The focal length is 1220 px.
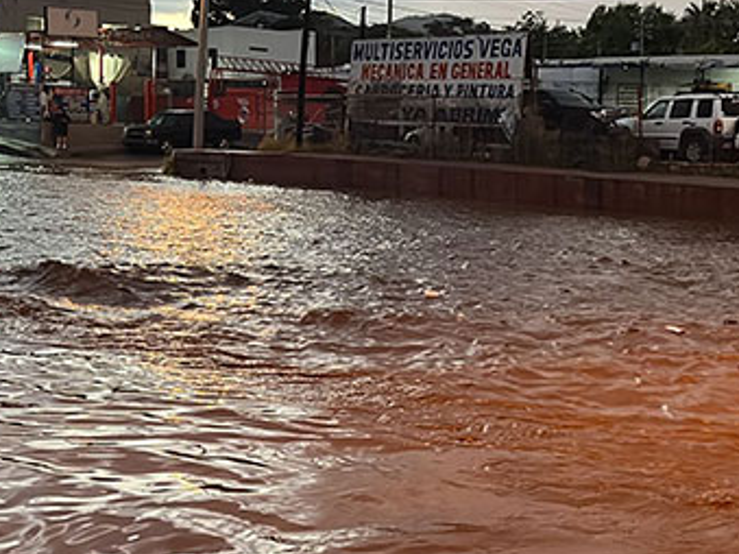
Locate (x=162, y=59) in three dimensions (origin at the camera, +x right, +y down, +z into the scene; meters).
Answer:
(-10.13, -10.73, 61.95)

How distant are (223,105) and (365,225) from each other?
2898 centimetres

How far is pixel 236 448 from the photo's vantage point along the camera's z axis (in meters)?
5.93

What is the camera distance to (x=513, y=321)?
9.76m

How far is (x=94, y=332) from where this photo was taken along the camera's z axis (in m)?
9.11

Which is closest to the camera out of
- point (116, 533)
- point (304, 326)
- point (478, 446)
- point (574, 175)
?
point (116, 533)

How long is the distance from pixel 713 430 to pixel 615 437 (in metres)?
0.56

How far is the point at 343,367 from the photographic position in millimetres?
7931

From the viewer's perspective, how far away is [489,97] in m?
28.5

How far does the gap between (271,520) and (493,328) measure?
4781mm

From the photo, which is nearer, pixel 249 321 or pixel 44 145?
pixel 249 321

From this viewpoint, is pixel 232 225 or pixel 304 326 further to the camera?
pixel 232 225

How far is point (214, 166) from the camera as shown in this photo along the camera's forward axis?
32.0 meters

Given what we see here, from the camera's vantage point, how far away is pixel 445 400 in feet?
23.0

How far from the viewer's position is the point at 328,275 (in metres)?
12.5

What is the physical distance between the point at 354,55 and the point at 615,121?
23.3 ft

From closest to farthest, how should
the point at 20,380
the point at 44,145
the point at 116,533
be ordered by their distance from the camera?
the point at 116,533, the point at 20,380, the point at 44,145

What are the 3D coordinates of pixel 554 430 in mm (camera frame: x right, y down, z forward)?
(967, 805, 6311)

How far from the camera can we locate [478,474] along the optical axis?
553 cm

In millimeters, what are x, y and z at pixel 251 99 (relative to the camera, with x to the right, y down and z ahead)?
(-4321, -6611, 46181)

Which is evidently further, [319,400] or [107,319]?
[107,319]

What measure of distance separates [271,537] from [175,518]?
454mm

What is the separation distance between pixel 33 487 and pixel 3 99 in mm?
53353
